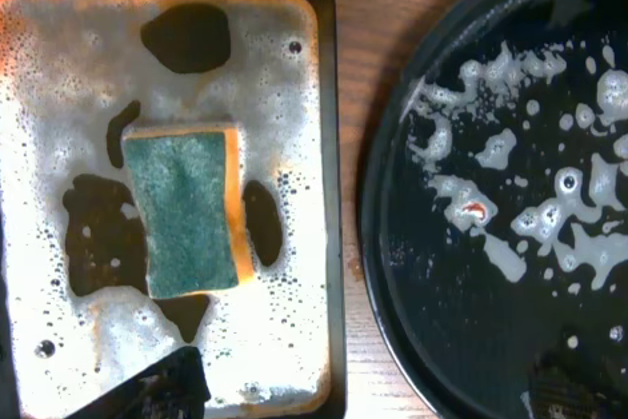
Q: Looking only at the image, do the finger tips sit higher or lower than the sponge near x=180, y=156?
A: lower
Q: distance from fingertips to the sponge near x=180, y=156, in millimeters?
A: 177 mm
